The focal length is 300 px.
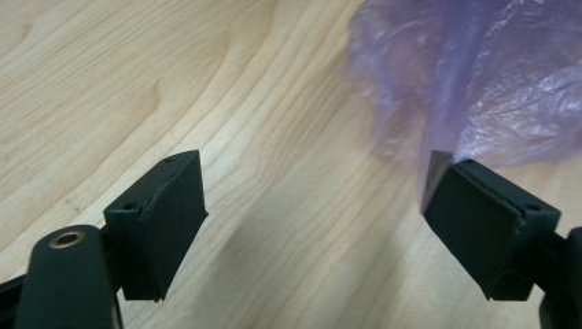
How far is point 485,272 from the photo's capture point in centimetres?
7.1

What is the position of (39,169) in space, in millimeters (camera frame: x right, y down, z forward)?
(-112, 2, 131)

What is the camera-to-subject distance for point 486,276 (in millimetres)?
70

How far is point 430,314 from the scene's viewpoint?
10.4cm

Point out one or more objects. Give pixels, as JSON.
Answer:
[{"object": "crumpled translucent purple plastic bag", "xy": [494, 76]}]

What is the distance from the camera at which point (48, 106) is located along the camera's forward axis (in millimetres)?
147

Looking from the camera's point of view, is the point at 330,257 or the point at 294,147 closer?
the point at 330,257

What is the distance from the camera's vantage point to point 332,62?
0.16 m

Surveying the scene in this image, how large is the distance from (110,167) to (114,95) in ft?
0.14

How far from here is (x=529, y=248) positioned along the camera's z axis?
0.209 ft

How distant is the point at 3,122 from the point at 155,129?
0.07 m

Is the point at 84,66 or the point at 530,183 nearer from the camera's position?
the point at 530,183

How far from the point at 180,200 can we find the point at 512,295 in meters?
0.09

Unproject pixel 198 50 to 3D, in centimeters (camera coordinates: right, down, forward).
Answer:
(-5.1, -6.4, 16.4)

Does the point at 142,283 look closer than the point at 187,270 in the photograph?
Yes

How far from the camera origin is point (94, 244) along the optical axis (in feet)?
0.20

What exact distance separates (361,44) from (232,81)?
0.07 metres

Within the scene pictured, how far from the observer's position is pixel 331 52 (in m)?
0.16
